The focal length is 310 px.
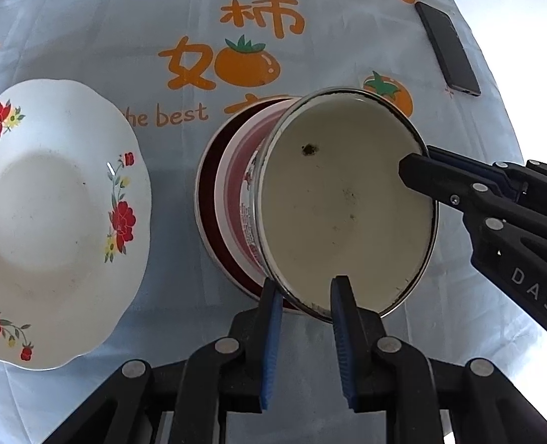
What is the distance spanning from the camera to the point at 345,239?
16.3 centimetres

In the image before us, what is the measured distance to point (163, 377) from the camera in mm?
75

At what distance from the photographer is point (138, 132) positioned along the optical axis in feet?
0.67

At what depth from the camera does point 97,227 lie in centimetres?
17.0

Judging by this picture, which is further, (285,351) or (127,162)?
(285,351)

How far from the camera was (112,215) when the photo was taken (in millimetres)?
166

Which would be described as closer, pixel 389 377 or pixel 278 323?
pixel 389 377

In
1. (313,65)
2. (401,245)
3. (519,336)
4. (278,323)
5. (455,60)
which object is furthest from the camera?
(455,60)

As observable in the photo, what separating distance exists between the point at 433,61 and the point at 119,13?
14.69 inches

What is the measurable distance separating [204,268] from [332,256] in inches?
3.56

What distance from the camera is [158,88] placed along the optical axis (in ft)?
0.70

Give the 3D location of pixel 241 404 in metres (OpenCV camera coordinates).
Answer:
(-0.009, 0.047, 0.069)

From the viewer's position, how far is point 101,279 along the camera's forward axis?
0.16m

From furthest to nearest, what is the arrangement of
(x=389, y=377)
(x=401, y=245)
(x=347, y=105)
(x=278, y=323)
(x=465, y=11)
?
(x=465, y=11), (x=401, y=245), (x=347, y=105), (x=278, y=323), (x=389, y=377)

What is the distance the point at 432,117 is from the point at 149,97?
11.41 inches

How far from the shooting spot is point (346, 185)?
16.3 cm

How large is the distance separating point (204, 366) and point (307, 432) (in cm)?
18.7

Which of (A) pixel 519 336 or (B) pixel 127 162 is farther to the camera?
(A) pixel 519 336

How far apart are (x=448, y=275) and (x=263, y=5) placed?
1.089 feet

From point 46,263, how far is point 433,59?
18.08 inches

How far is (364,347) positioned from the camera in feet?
0.25

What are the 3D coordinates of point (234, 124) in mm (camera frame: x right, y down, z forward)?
(-22, -53, 163)

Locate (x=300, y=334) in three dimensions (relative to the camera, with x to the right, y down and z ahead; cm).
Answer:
(1.8, 8.2, 21.4)
